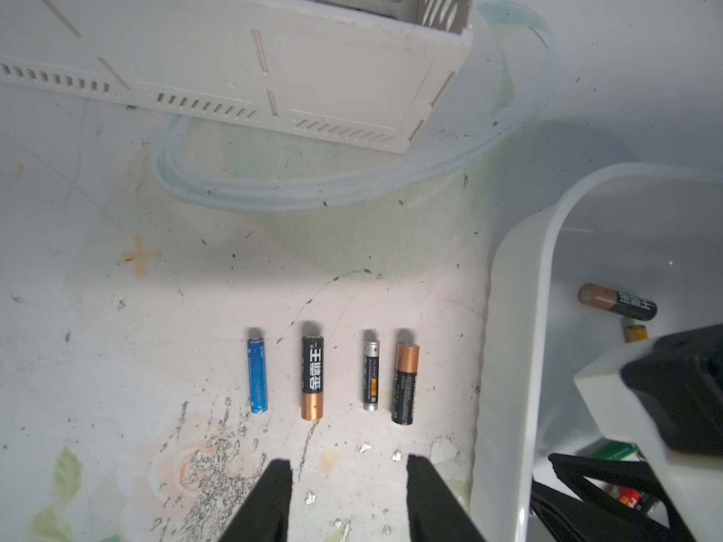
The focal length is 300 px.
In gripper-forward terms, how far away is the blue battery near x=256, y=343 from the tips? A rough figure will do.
9 cm.
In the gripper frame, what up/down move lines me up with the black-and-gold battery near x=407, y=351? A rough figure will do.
3 cm down.
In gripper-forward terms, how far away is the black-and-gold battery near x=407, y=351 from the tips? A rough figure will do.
9 cm.
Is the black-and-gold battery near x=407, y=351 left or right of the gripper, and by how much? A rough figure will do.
4 cm to the right.
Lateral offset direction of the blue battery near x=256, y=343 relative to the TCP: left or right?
Left.
